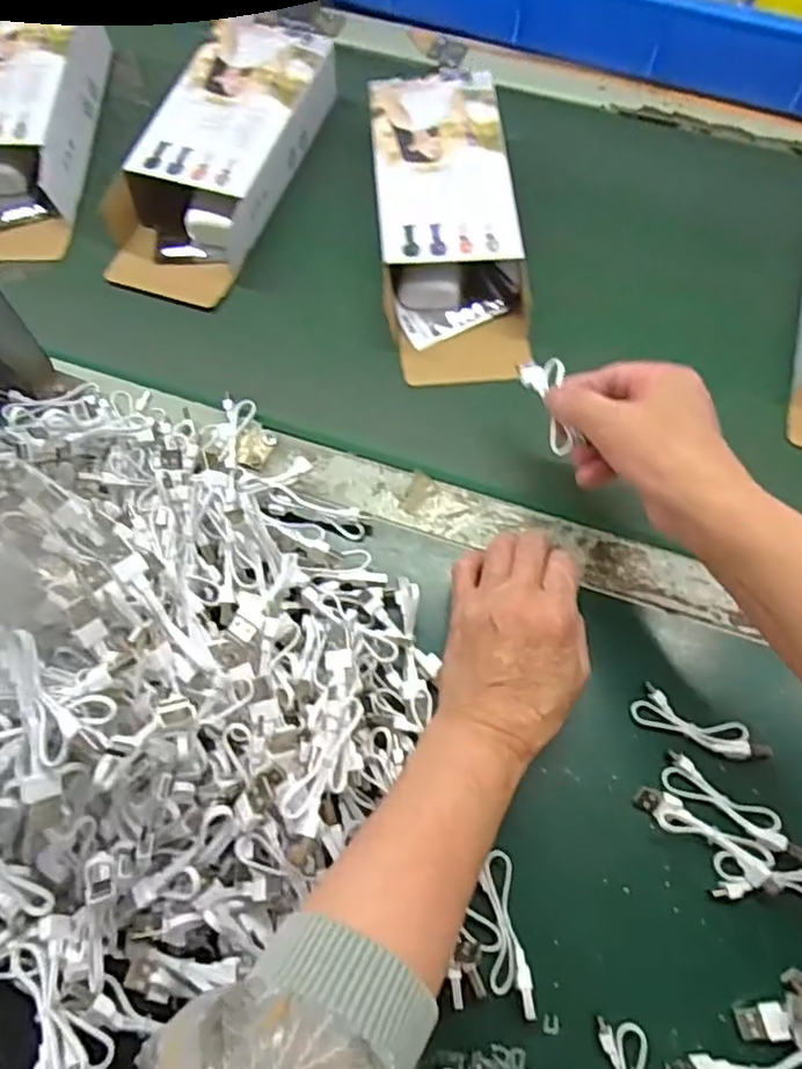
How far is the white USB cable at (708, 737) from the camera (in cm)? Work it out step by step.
Opposite edges: (635, 700), (768, 758)
True size ≈ 8.3 cm
Apparent size = √((768 − 635)² + (758 − 700)²) = 145 px
Focal length ≈ 680 px
Depth = focal length × true size / apparent size = 680 × 8.3 / 145 = 38.9 cm
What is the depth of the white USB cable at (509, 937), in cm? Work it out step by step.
Opposite edges: (496, 848), (526, 1020)
True size ≈ 8.9 cm
Apparent size = √((526 − 496)² + (1020 − 848)²) = 175 px
Depth = focal length × true size / apparent size = 680 × 8.9 / 175 = 34.6 cm
